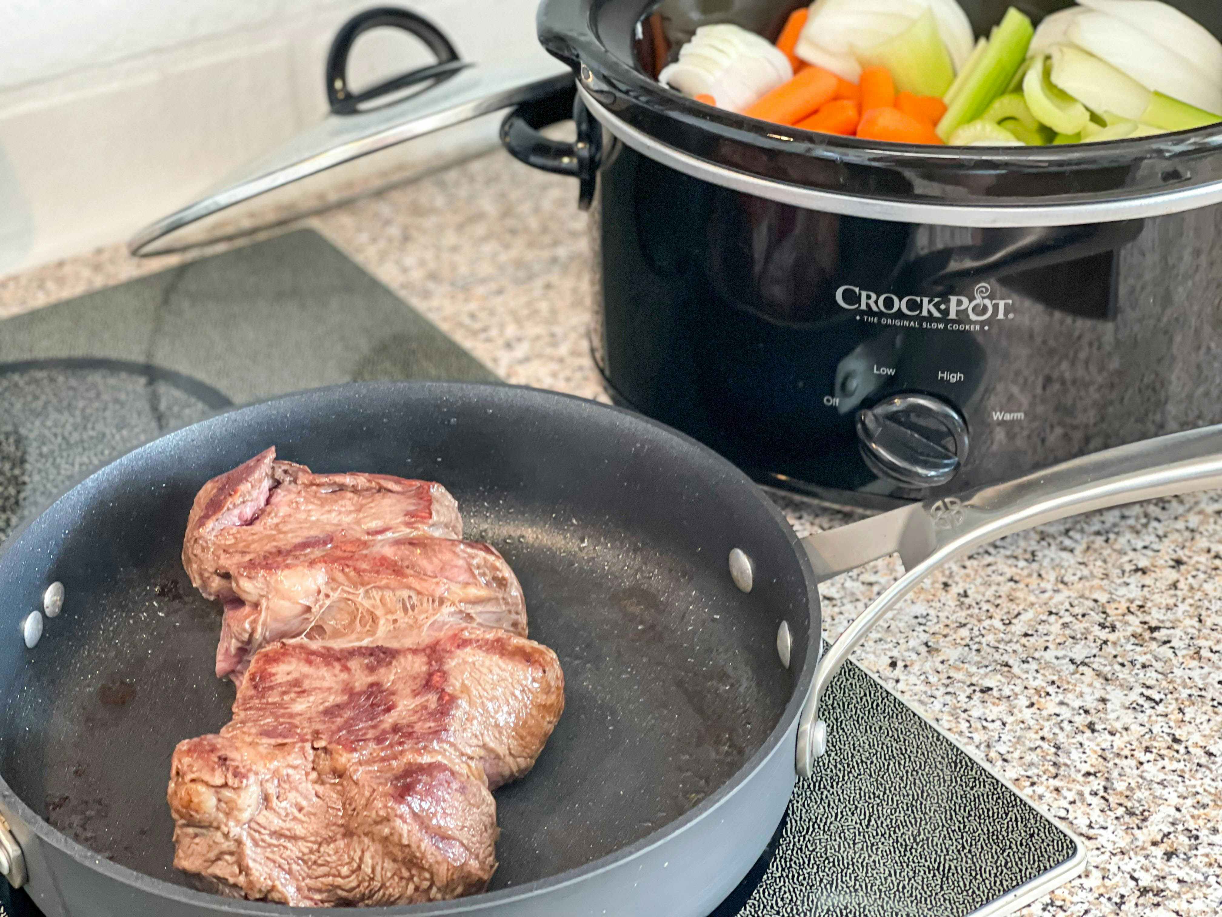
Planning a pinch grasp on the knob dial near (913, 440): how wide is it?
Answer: 0.046 metres
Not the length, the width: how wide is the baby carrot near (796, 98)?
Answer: 0.017 metres
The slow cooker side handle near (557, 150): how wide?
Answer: 0.035 metres
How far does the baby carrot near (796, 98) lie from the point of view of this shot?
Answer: 0.831 metres
